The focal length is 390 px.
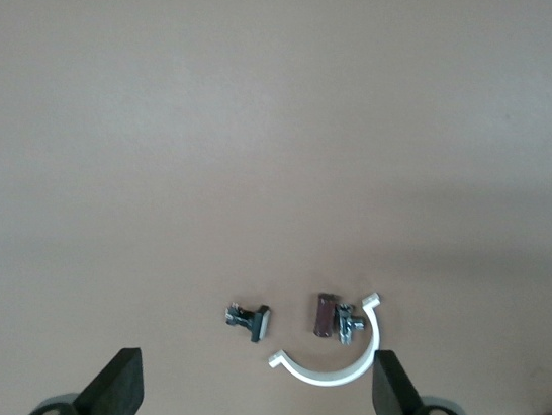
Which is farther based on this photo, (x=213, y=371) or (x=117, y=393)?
(x=213, y=371)

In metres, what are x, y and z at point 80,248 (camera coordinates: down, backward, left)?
(0.066, -0.628, 0.314)

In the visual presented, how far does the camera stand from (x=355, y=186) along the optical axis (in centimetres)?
56.4

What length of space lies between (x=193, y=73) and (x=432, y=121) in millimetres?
341

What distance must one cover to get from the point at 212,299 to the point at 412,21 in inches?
19.28

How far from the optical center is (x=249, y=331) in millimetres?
617

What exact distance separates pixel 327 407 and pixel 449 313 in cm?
24.8

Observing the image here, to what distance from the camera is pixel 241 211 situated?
589mm

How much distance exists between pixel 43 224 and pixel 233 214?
31.0cm

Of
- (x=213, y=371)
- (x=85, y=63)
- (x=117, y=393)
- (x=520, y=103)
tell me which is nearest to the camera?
(x=117, y=393)

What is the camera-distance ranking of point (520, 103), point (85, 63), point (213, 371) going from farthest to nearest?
point (213, 371) > point (85, 63) > point (520, 103)

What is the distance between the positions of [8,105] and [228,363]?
0.53 meters

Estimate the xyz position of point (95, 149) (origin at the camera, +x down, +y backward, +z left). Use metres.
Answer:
(-0.088, -0.599, 0.273)

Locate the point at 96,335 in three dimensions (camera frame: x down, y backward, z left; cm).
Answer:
(21.5, -65.0, 30.1)

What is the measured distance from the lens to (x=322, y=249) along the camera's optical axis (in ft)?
1.92

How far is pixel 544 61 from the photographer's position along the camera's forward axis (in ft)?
1.68

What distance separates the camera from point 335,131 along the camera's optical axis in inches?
21.88

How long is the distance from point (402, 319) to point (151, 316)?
39.9 centimetres

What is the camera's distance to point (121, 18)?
0.56 metres

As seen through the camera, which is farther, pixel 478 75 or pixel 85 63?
pixel 85 63

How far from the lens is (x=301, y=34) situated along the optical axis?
54.1 cm

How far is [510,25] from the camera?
509 millimetres
